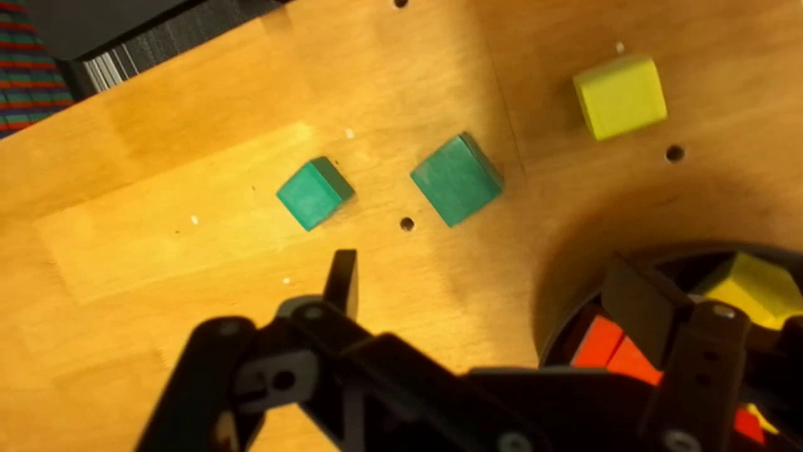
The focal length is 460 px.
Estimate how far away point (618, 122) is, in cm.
22.9
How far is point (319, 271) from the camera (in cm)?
32.9
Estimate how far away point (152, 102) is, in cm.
32.2
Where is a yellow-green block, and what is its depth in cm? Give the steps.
Position in the image: (620, 93)
Edges: (610, 62), (632, 130)
Size in pixels = sqrt((632 - 610)^2 + (130 - 62)^2) = 71 px
Actual size ≈ 3.8 cm
Depth = focal length * actual size / size in pixels = 460 * 3.8 / 71 = 24.6 cm
